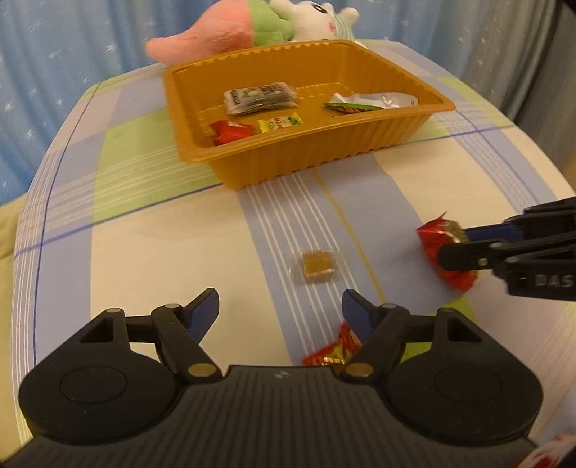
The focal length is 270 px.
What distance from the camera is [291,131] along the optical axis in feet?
0.573

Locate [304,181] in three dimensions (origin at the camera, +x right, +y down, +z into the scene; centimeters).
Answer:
(2.1, -4.3, 24.6)

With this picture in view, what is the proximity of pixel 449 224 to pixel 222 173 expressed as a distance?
17.5 cm

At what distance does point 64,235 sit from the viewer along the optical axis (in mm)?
209

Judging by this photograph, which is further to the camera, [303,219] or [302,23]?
[302,23]

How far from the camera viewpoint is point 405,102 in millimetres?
254

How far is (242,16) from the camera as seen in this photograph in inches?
11.74

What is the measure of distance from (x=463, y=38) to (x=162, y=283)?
1032 mm

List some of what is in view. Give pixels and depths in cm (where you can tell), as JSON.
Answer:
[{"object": "red candy", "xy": [230, 131], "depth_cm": 23.1}, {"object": "red wrapper", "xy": [333, 351], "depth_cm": 14.7}, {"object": "dark packet", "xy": [259, 98], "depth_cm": 28.7}, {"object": "silver pouch", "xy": [374, 102], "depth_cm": 26.9}, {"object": "clear-wrapped brown sweet", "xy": [319, 265]}, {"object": "yellow candy", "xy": [280, 124]}]

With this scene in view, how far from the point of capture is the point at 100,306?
17.4 cm

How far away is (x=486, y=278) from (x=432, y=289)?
64mm

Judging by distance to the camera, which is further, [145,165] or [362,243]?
[145,165]

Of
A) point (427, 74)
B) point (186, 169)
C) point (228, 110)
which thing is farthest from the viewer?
point (427, 74)

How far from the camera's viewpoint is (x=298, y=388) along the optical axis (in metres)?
0.054

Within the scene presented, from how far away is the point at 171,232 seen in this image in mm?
214

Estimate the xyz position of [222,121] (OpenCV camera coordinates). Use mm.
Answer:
(-58, -104, 244)

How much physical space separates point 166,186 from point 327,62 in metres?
0.283

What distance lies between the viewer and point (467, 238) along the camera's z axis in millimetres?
163
